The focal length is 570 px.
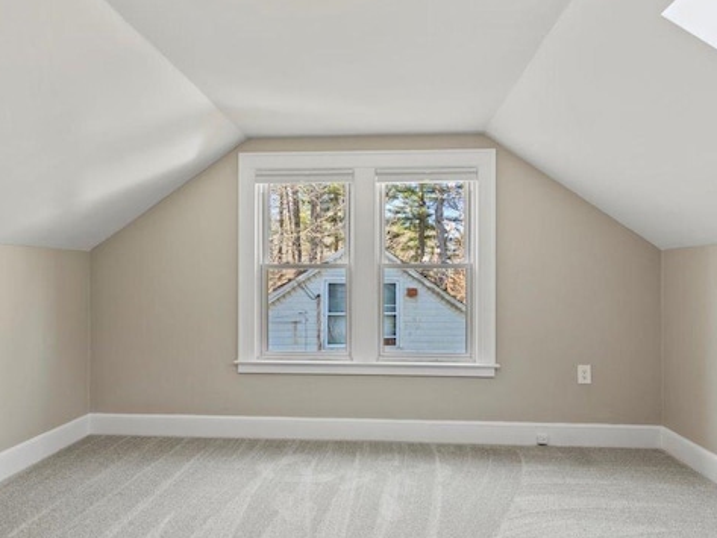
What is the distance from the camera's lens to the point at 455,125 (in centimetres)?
366

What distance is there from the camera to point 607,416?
3.76 metres

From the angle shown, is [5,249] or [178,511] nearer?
[178,511]

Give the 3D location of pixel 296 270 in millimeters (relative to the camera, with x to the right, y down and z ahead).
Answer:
(-442, 13, 4052)

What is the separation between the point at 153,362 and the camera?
3973 millimetres

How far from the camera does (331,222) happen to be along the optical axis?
13.3 ft

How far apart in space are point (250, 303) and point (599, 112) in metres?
2.47

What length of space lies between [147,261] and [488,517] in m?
2.76

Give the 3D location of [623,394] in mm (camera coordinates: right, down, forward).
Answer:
(1743, 829, 3750)

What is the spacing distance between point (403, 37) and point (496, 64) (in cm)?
54

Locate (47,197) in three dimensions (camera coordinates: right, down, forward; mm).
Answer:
(-1588, -363, 2915)

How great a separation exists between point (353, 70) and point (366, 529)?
6.82ft

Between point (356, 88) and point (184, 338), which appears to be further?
point (184, 338)

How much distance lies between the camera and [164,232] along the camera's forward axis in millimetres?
3987

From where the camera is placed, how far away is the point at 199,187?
3996 mm

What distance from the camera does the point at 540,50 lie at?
2.45 metres

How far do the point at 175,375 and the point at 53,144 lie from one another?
195 cm

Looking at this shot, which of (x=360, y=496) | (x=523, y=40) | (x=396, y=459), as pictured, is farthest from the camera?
(x=396, y=459)

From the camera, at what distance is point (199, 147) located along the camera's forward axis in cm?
357

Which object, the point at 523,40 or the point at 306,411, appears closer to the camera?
the point at 523,40

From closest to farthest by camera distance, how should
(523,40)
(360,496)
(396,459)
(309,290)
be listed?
(523,40) < (360,496) < (396,459) < (309,290)

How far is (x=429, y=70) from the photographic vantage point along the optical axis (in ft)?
8.85

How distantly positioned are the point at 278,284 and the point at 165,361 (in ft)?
3.11
